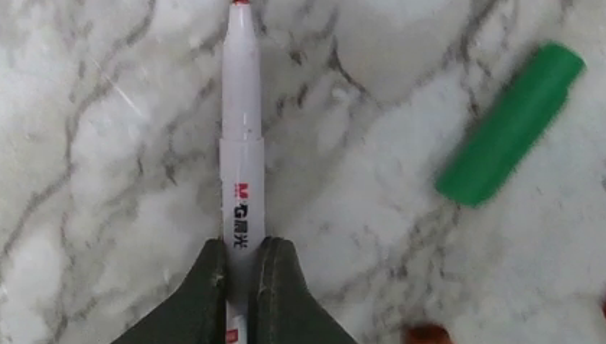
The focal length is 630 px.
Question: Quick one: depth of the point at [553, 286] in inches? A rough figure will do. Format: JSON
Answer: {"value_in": 6}

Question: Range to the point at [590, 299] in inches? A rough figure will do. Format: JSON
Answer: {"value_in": 6}

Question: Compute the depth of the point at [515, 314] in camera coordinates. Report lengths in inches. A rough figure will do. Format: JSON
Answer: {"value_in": 6}

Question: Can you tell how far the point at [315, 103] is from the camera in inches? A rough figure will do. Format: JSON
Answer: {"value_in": 6}

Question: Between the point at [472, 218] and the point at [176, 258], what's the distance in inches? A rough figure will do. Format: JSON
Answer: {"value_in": 3}

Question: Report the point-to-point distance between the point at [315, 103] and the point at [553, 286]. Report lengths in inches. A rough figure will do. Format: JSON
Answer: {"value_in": 3}

